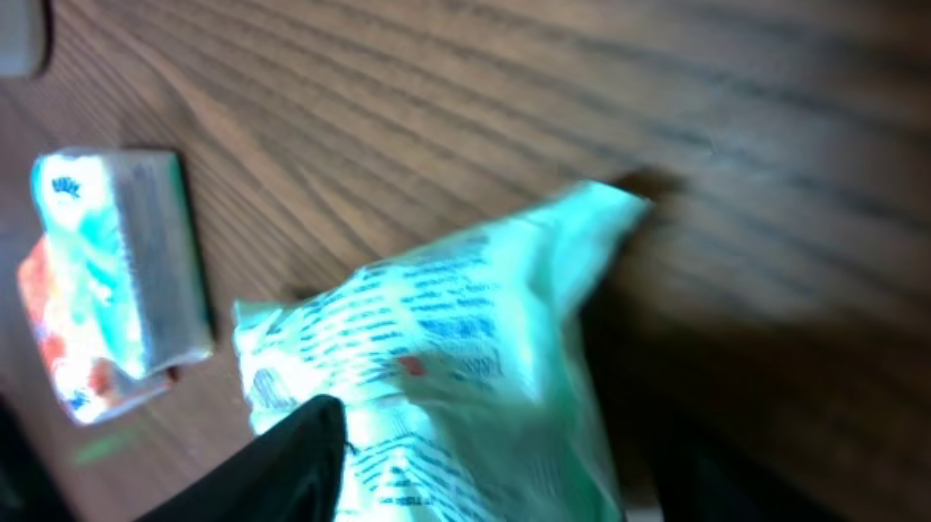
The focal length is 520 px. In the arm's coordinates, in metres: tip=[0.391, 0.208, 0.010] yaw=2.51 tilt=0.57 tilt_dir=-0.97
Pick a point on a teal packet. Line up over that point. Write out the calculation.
Teal packet: pixel (111, 196)
Where the gripper would land: (501, 423)
Offset right in the picture ≈ -0.141 m
Offset up in the picture ≈ 0.029 m
Picture right, in the arm's axes = (cos(yaw), sin(yaw)) = (cos(2.51), sin(2.51)) = (-0.807, 0.590)
Picture up, in the arm's axes = (-sin(yaw), cos(yaw)) = (-0.590, -0.807)
Move = offset right * picture right + offset up * picture up = -0.141 * (-0.807, 0.590) + 0.029 * (-0.590, -0.807) = (0.097, -0.107) m
Goal = tip + move = (0.391, 0.208) + (0.097, -0.107) = (0.488, 0.101) m
Length of the move = sqrt(0.097^2 + (-0.107)^2) = 0.144 m
Lined up before the move (within 0.02 m)? 0.144 >= 0.02, so no
